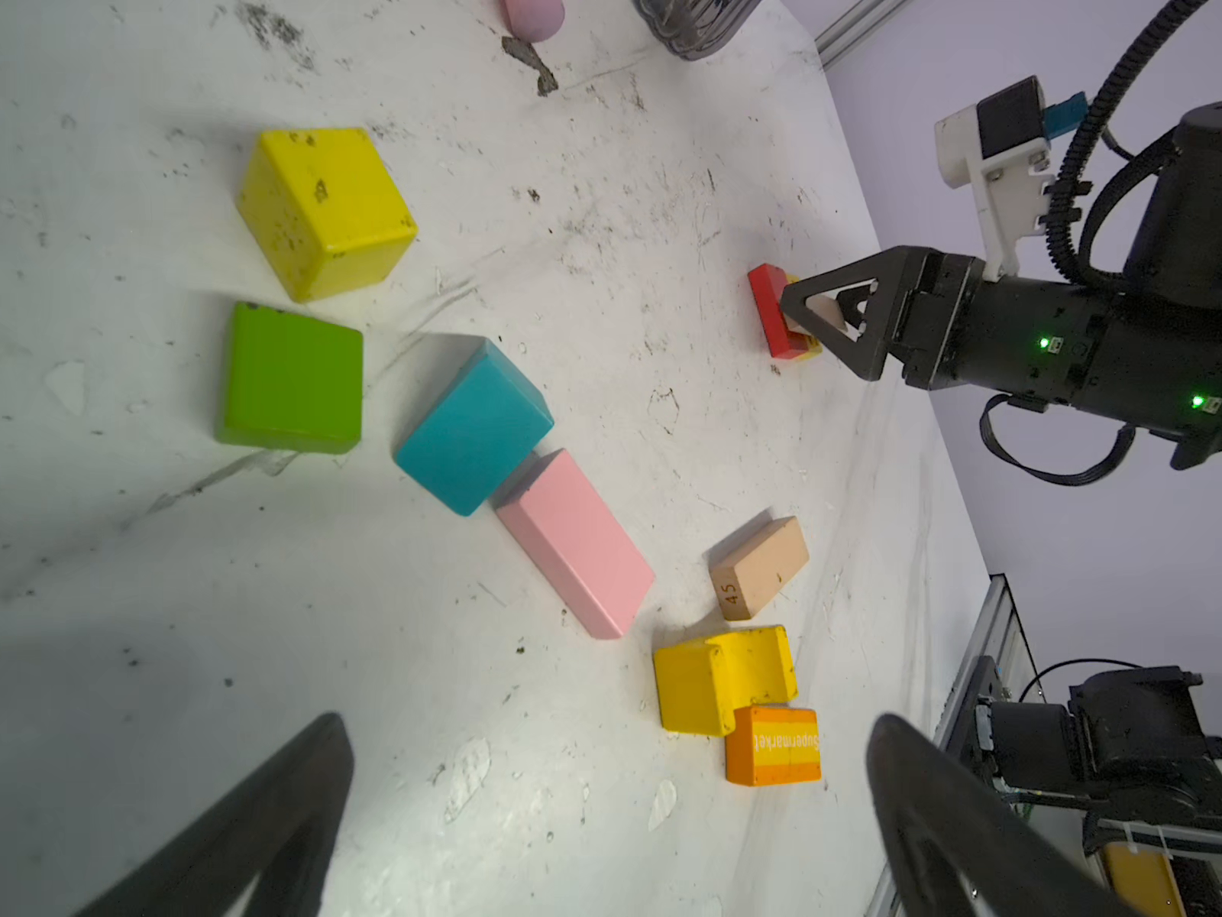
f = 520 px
In reality, the pink block at (569, 533) is 0.032 m wide.
The green block at (294, 383) lies at a distance from the pink block at (569, 533) of about 0.090 m.
By my estimate, the pink block at (569, 533) is 0.176 m from the camera.
Measured from the camera, the cube at (324, 212) is 0.129 m away.
Taking its longest dimension, the pink block at (569, 533) measures about 0.062 m.
The distance from the camera to the green block at (294, 383) comes out to 0.128 m.
